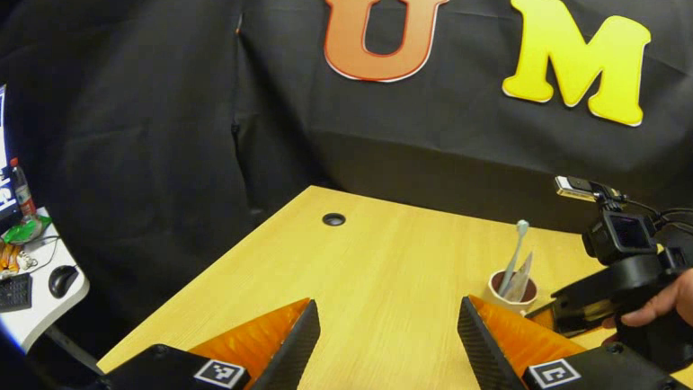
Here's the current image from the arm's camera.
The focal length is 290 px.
<question>The surface at x=447, y=329 vs the surface at x=455, y=56, which is nearer the lens? Answer in JSON.</question>
<answer>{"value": "surface at x=447, y=329"}</answer>
<question>Next, the distance between the surface at x=269, y=99 and the surface at x=454, y=249. I need it in m. Answer in JSON.</question>
<answer>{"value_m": 0.600}</answer>
<question>Which object, the surface at x=581, y=62 or the surface at x=302, y=22, has more distance to the camera? Answer in JSON.</question>
<answer>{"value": "surface at x=302, y=22"}</answer>
<question>How far away does the surface at x=454, y=249 sit from the point where this was shot in m? Answer in JSON.</question>
<answer>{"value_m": 0.552}</answer>
<question>How far off is the surface at x=381, y=205 from whoever took this picture in m? Answer in JSON.</question>
<answer>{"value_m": 0.713}</answer>
<question>How far back from the lens is the surface at x=269, y=99 in m? Answer in JSON.</question>
<answer>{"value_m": 0.685}</answer>
<question>how far is the surface at x=302, y=22 from the surface at x=447, y=329 in real life
I need it in m. Answer in JSON.</question>
<answer>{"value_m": 0.773}</answer>
<question>Say how far the surface at x=381, y=205 is from the surface at x=581, y=62. I need it in m. Answer in JSON.</question>
<answer>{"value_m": 0.615}</answer>
